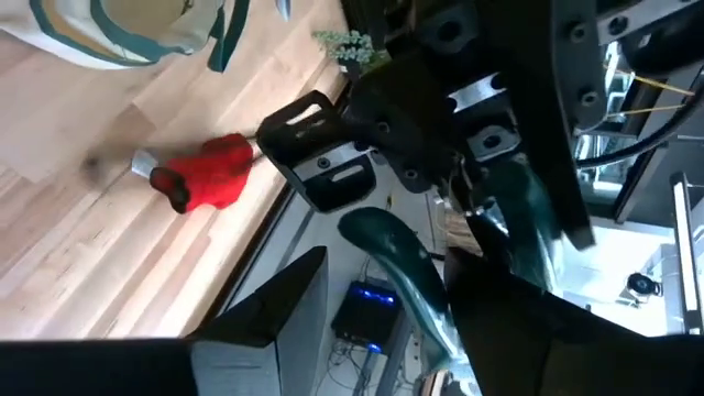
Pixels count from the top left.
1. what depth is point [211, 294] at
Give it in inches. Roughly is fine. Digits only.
20
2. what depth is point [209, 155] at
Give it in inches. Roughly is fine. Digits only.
17
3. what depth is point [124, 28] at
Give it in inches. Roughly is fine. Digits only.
9
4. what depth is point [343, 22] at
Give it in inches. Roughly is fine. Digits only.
29
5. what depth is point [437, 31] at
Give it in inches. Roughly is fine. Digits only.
5
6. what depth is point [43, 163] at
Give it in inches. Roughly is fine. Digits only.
12
